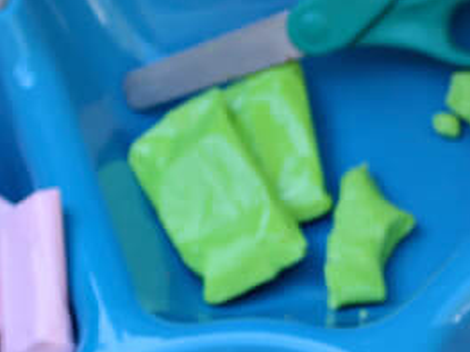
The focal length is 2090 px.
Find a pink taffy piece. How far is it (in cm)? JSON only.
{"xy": [34, 295], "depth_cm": 44.5}
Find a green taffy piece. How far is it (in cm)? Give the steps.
Location: (215, 199)
Endpoints: (168, 113), (261, 283)
Apparent span = √((261 - 168)² + (283 - 113)²) = 194 px
Physical span ≈ 4.4 cm
Distance from the camera = focal length × physical span / apparent span = 2090 × 4.4 / 194 = 47.4 cm
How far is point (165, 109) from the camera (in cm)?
50.7
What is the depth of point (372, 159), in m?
0.496
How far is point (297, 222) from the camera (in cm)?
48.1
